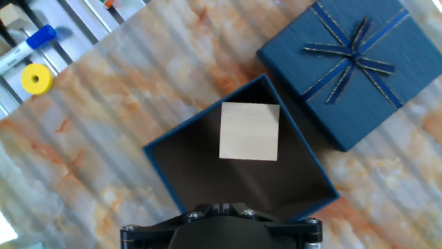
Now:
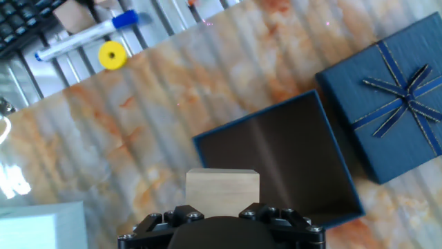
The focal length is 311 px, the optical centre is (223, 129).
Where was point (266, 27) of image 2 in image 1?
[194, 13]
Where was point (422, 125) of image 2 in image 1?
[375, 81]
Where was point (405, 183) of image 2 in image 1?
[373, 144]
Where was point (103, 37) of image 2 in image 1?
[23, 61]
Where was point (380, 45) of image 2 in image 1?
[315, 7]
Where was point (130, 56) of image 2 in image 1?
[56, 75]
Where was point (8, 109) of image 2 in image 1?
out of view
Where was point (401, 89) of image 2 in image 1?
[346, 48]
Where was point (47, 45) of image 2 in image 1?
out of view
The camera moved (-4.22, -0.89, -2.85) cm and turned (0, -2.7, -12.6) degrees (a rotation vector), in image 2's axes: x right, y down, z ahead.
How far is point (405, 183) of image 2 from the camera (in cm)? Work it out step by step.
Same point in image 1: (373, 144)
Lens distortion: small
Without the rotation = (373, 144) rotated by (0, 2.7, 12.6) degrees = (384, 179)
Parallax in x = 384 - 405 = -21 px
Pixels from centre = 384 - 223 = 161 px
Depth = (focal length * move right - pixels from centre * move ahead) / parallax = (311 * (-4.22) - 161 * (-2.85)) / (-21) = (-1312.42 - (-458.85)) / (-21) = -853.57 / (-21) = 40.6 cm
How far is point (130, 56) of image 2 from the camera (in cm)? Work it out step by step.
Same point in image 1: (56, 75)
Lens distortion: small
Without the rotation = (56, 75) rotated by (0, 2.7, 12.6) degrees = (90, 43)
Parallax in x = 90 - 130 = -40 px
Pixels from centre = 90 - 223 = -133 px
Depth = (focal length * move right - pixels from centre * move ahead) / parallax = (311 * (-4.22) - (-133) * (-2.85)) / (-40) = (-1312.42 - 379.05) / (-40) = -1691.47 / (-40) = 42.3 cm
